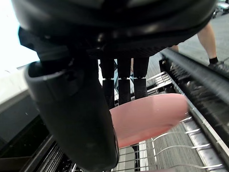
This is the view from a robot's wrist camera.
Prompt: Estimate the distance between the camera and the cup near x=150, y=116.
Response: About 11.1 cm

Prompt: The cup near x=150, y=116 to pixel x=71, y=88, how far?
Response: About 8.6 cm

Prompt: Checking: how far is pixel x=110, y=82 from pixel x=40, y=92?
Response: About 8.4 cm

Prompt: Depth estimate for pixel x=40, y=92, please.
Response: About 5.0 cm

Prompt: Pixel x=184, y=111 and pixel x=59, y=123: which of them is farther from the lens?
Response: Pixel x=184, y=111

